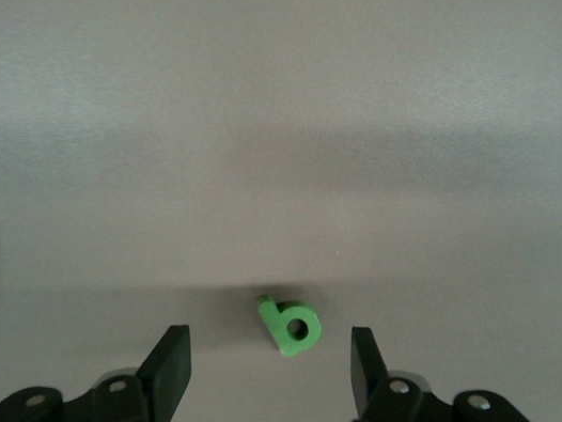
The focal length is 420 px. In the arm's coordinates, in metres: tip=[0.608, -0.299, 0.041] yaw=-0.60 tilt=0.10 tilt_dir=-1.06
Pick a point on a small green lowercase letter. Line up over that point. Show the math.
Small green lowercase letter: at (292, 328)
Where the gripper would land: (266, 322)
Gap right in the picture ≈ 0.013 m
Gap up in the picture ≈ -0.007 m
Picture right, in the arm's axes = (cos(yaw), sin(yaw)) = (cos(-0.60), sin(-0.60)) = (0.825, -0.565)
Picture up, in the arm's axes = (-sin(yaw), cos(yaw)) = (0.565, 0.825)
Move = gap right × picture right + gap up × picture up = 0.013 × (0.825, -0.565) + (-0.007) × (0.565, 0.825) = (0.007, -0.013) m
New position = tip + move = (0.608, -0.299) + (0.007, -0.013) = (0.615, -0.312) m
Length of the move = √(0.007² + (-0.013)²) = 0.015 m
Already lined up (within 0.02 m)? 0.015 < 0.02, so yes
